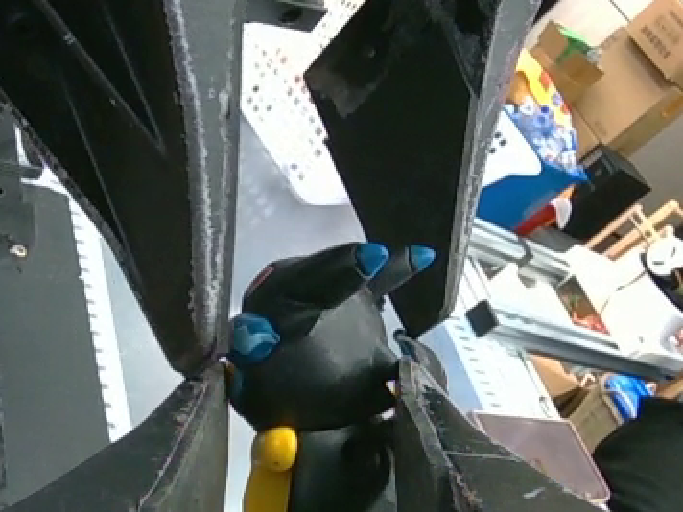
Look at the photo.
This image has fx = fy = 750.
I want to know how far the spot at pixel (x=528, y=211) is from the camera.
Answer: 3.080 m
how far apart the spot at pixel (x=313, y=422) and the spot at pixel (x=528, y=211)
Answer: 3.047 m
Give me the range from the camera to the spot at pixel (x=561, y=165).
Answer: 2.847 m
